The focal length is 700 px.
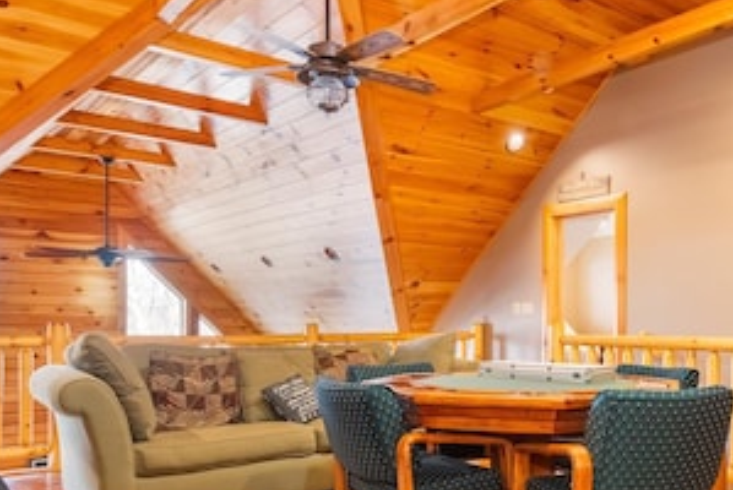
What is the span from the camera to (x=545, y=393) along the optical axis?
7.89ft

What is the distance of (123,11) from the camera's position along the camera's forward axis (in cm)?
462

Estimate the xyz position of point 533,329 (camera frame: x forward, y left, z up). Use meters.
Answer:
(6.13, -1.50, -0.76)

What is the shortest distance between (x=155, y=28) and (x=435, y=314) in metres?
3.82

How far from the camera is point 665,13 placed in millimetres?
4531

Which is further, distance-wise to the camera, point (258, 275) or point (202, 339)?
point (258, 275)

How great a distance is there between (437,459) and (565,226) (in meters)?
3.75

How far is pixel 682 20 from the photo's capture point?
4.26 meters

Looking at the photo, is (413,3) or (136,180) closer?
(413,3)

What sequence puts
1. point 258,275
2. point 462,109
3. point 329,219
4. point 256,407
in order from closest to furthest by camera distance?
point 256,407 → point 462,109 → point 329,219 → point 258,275

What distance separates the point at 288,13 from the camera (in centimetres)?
485

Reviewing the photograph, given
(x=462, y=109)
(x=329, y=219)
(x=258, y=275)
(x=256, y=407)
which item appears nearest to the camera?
(x=256, y=407)

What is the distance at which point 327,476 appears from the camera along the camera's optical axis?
3978mm

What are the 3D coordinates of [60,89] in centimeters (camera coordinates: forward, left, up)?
(487, 178, 91)

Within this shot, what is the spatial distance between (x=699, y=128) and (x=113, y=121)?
4791mm

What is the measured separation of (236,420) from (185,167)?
13.5 feet

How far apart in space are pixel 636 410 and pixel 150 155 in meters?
6.63

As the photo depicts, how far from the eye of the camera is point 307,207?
21.9ft

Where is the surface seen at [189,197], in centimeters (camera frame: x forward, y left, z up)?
(821, 179, 47)

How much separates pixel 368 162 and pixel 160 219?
437cm

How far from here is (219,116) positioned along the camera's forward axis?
242 inches

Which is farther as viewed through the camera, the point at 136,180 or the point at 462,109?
the point at 136,180

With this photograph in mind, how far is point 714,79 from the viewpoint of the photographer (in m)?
4.86
